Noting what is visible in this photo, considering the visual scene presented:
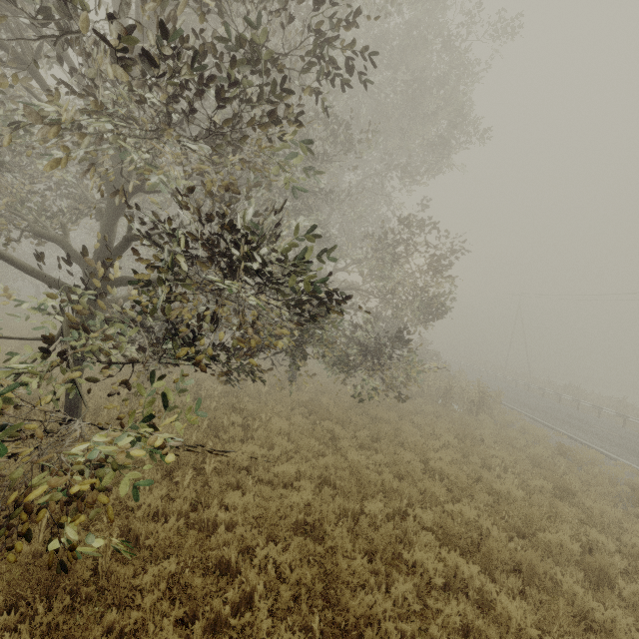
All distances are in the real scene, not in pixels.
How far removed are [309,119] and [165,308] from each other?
8.50 meters

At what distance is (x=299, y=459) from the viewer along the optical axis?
8.22 meters

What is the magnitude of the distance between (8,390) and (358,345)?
11.6 m

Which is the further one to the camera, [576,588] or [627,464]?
[627,464]

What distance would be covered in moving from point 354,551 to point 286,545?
1184 millimetres

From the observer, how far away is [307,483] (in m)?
6.78

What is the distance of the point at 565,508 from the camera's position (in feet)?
23.9

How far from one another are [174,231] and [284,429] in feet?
24.3

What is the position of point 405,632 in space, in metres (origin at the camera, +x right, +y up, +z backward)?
(1.12, -4.06, -4.14)

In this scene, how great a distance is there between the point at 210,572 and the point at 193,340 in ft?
11.0

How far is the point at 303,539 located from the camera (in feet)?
17.8

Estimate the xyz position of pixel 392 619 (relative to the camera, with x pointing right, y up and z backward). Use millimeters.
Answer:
(931, -3808, -4055)

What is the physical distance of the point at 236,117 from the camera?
12.8 feet

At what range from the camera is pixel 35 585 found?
139 inches

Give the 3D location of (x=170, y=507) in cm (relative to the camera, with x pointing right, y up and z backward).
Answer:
(-255, -321, -546)

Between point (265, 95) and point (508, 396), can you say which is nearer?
point (265, 95)

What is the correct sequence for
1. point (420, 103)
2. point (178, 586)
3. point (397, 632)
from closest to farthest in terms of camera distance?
1. point (178, 586)
2. point (397, 632)
3. point (420, 103)

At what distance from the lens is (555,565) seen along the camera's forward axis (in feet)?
20.1

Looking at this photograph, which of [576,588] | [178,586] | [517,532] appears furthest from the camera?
[517,532]

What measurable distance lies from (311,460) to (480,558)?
13.6 ft

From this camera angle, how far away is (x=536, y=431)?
557 inches

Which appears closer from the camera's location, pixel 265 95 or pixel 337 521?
pixel 265 95

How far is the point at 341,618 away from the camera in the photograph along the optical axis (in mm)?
3883
